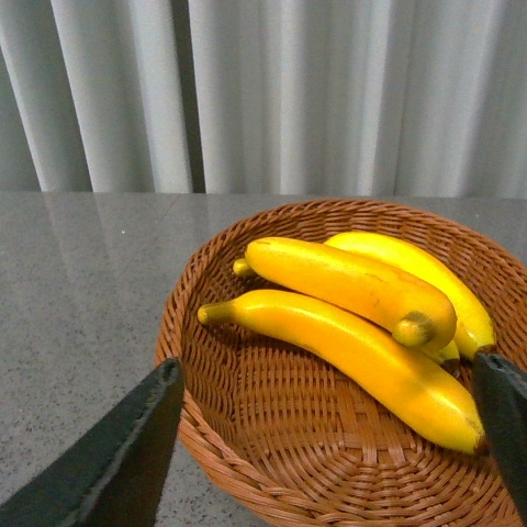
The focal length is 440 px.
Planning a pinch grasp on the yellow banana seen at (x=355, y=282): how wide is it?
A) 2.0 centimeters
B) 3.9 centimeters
B
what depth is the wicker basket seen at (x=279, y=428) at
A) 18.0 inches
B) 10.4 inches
B
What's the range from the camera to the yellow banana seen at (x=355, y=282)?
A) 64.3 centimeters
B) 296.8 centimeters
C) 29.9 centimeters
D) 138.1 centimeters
C
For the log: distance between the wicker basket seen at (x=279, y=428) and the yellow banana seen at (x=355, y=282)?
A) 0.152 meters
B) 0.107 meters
B
